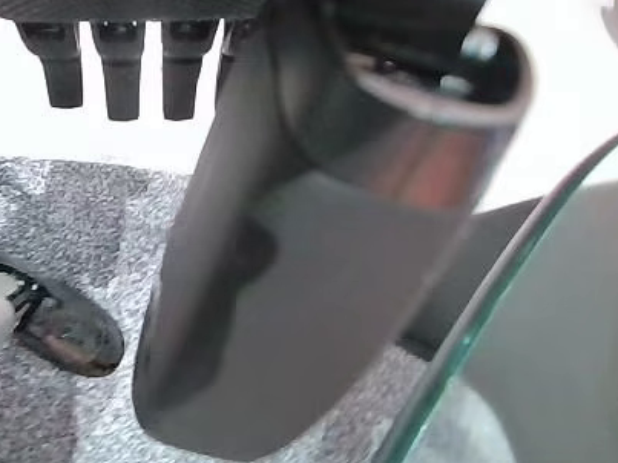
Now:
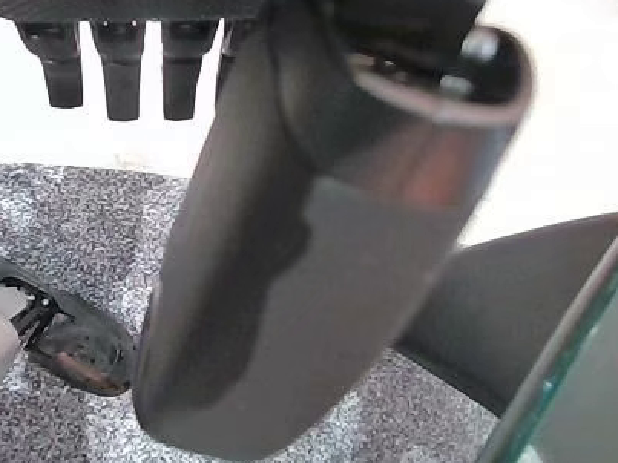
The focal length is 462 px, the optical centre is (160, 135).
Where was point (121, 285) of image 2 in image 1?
[106, 273]
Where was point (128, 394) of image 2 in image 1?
[115, 377]
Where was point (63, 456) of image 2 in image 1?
[53, 435]
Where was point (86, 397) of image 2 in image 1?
[74, 379]
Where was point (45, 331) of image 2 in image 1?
[34, 315]
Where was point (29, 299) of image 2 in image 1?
[19, 284]
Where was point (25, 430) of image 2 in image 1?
[16, 411]
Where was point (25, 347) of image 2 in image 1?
[16, 328]
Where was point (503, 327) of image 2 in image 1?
[458, 298]
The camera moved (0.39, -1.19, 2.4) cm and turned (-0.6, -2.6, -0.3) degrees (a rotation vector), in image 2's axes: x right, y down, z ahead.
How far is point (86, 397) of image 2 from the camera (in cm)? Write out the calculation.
In image 1: (74, 379)
Lens distortion: small
With the camera's turn undone = (74, 379) rotated by (0.6, 2.6, 0.3) degrees = (95, 371)
Disparity in y = 371 - 397 = -26 px
Pixels from centre = 371 - 135 = 236 px
Depth = (focal length × move down - pixels from centre × move ahead) / disparity = (462 × (-1.19) - 236 × 2.4) / (-26) = (-549.78 - 566.4) / (-26) = -1116.18 / (-26) = 42.9 cm
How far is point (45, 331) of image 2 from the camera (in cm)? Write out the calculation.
In image 1: (34, 315)
Lens distortion: small
With the camera's turn undone = (34, 315) rotated by (0.6, 2.6, 0.3) degrees = (56, 307)
Disparity in y = 307 - 331 = -24 px
Pixels from centre = 307 - 135 = 172 px
Depth = (focal length × move down - pixels from centre × move ahead) / disparity = (462 × (-1.19) - 172 × 2.4) / (-24) = (-549.78 - 412.8) / (-24) = -962.58 / (-24) = 40.1 cm
